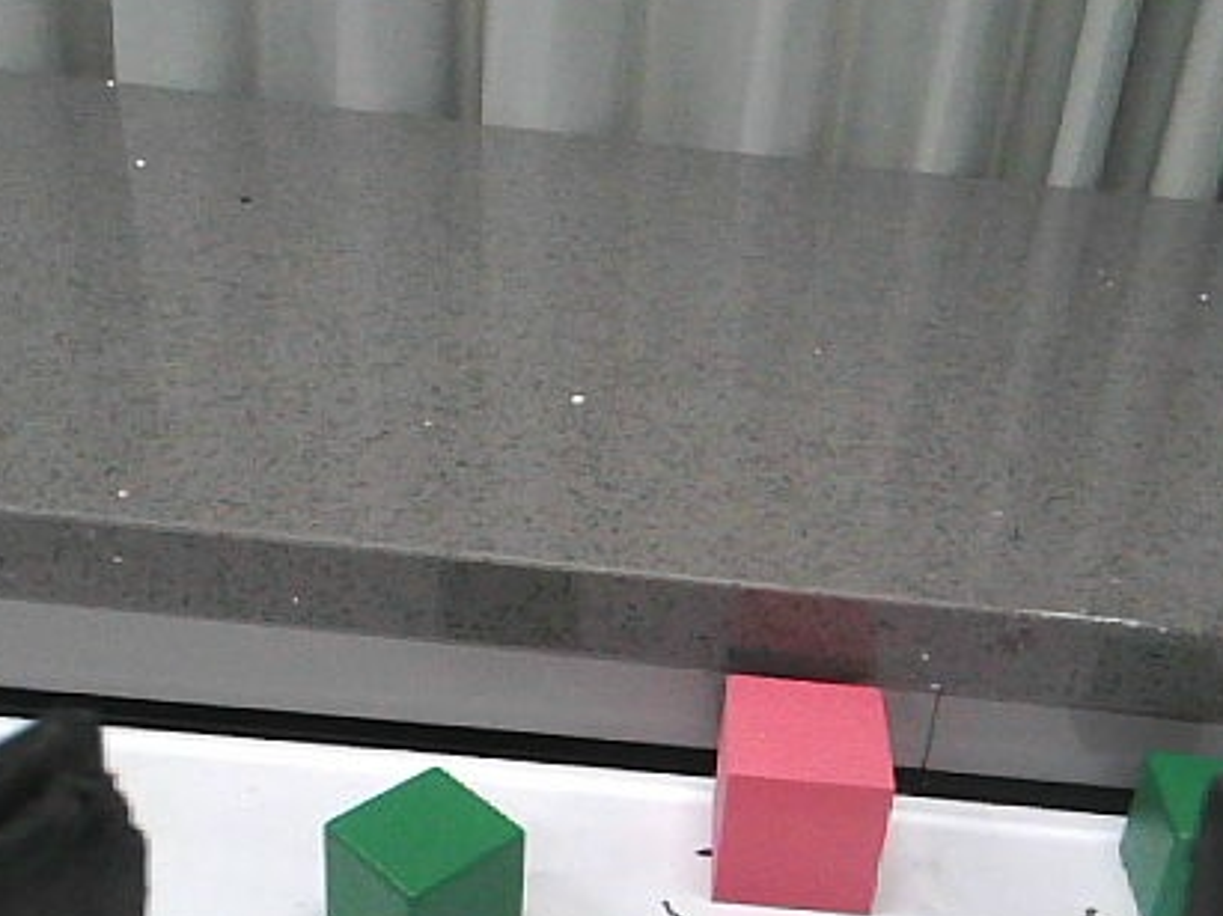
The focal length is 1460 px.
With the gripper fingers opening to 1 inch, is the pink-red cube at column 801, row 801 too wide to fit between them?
Yep

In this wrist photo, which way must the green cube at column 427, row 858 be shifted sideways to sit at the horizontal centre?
Right

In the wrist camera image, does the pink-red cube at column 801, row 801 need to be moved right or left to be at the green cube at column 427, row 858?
Left

